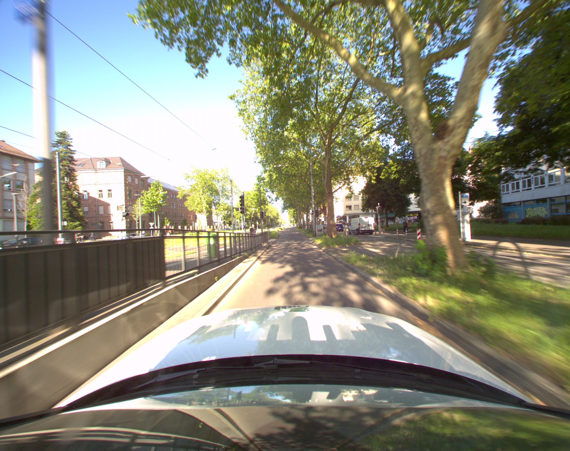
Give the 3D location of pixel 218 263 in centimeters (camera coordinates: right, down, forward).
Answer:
(-212, 117, 641)

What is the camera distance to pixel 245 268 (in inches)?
289

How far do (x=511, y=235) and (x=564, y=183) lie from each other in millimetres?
25886

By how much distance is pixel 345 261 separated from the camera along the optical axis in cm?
831

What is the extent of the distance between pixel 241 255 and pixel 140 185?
61211mm

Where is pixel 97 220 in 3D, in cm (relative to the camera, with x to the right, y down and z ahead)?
(-4561, -83, 5068)

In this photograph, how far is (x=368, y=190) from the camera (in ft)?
118

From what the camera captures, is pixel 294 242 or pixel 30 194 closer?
pixel 294 242

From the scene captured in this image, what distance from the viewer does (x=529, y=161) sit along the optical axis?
525 inches

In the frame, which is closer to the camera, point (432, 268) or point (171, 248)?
point (171, 248)

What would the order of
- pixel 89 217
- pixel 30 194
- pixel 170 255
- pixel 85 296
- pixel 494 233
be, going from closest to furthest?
pixel 85 296
pixel 170 255
pixel 494 233
pixel 30 194
pixel 89 217

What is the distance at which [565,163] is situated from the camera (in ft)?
45.7

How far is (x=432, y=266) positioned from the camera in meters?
4.32

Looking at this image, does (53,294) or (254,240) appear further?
(254,240)

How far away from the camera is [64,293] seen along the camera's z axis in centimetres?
201

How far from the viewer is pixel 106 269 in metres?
2.46

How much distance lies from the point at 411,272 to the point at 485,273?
1.24 metres

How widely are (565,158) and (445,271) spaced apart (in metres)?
18.4

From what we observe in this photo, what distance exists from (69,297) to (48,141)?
1.49m

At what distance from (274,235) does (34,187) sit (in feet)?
121

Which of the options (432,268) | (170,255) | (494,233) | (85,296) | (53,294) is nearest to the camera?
(53,294)

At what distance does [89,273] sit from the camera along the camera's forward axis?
225 cm

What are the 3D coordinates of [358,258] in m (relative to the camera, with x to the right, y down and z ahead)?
(2.63, 1.27, 8.02)
